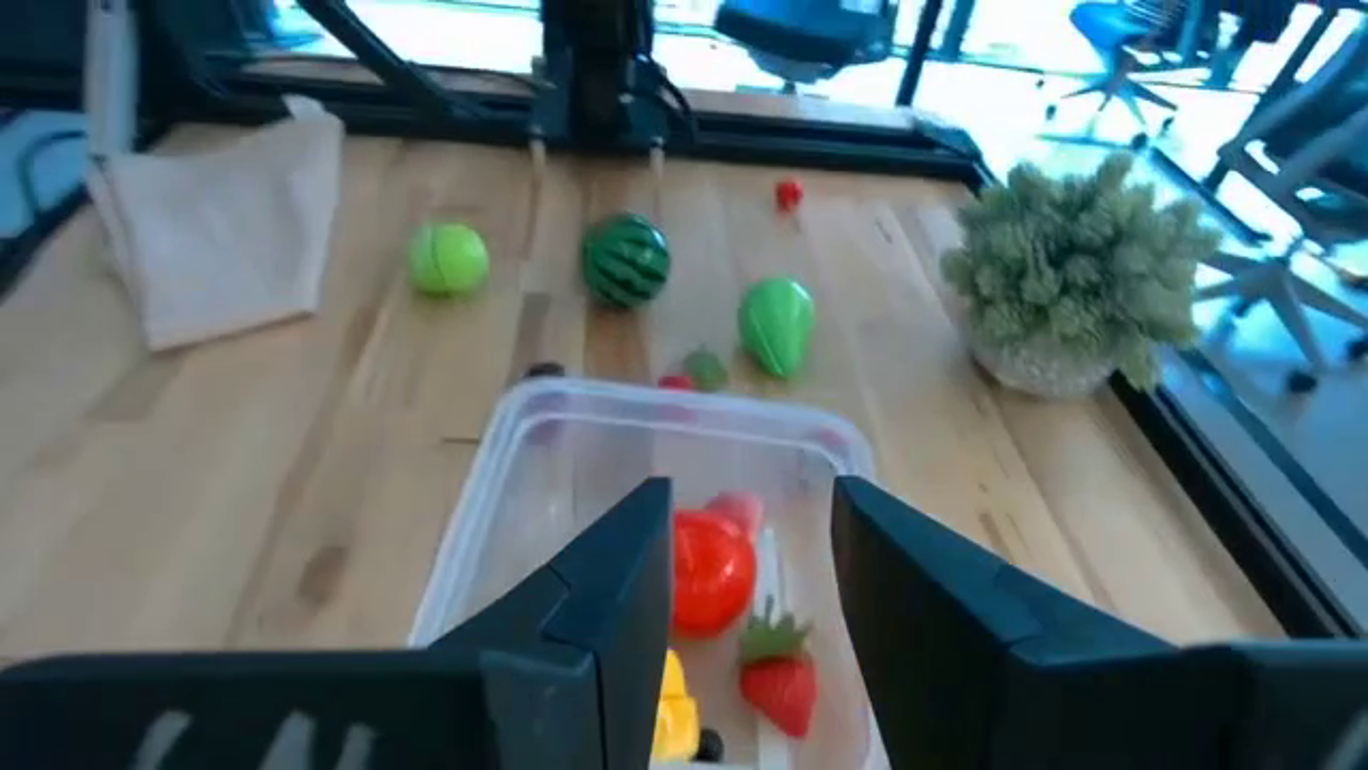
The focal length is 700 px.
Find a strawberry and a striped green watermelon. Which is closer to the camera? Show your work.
Strawberry: at (776, 664), depth ≈ 28.4 cm
Striped green watermelon: at (625, 242), depth ≈ 44.5 cm
Comparison: 28.4 < 44.5
Closer to the camera: strawberry
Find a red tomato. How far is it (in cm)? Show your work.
Location: (714, 555)
Opposite edges: (713, 634), (715, 514)
Size in the image = √((715 − 713)² + (634 − 514)²) = 120 px
Actual size ≈ 5.0 cm
Distance = focal length × actual size / size in the image = 700 × 5.0 / 120 = 29.2 cm
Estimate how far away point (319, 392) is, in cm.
39.2
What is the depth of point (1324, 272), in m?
1.97
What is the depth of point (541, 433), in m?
0.33
